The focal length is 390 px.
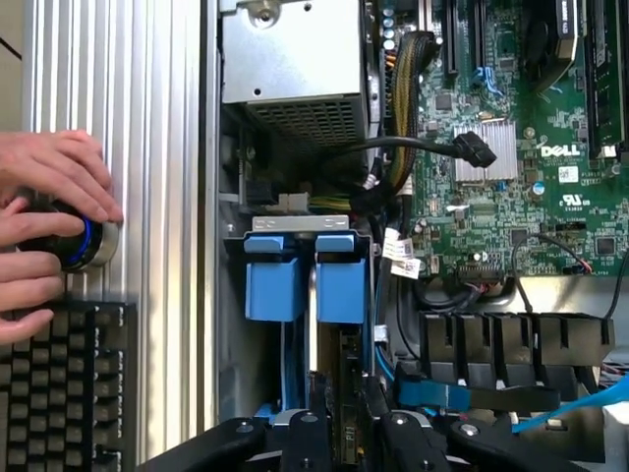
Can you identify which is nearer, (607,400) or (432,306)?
(607,400)

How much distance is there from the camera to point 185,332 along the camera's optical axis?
35.3 centimetres

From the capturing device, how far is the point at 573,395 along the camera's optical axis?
205mm

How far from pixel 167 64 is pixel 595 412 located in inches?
16.79

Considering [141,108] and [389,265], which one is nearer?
[389,265]

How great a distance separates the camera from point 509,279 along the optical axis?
30.1 cm

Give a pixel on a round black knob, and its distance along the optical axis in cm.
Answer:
(85, 245), 34.1 cm

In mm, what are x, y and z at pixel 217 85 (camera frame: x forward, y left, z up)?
(175, 44, 71)

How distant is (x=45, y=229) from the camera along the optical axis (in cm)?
30.4

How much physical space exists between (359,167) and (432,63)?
0.10 metres

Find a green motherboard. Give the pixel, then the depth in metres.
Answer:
[510,147], 0.284 metres

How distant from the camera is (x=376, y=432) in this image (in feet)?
0.33

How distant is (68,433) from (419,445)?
13.75 inches

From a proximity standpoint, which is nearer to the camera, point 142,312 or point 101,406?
point 101,406

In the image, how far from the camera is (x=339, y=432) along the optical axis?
0.560 feet

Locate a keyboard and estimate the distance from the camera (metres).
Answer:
[59,393], 0.327 metres

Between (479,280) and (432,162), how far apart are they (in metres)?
0.10

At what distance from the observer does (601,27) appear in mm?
270

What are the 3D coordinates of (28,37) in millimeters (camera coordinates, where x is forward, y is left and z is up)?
(395, 294, 209)

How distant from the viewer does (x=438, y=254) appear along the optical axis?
29.8 centimetres
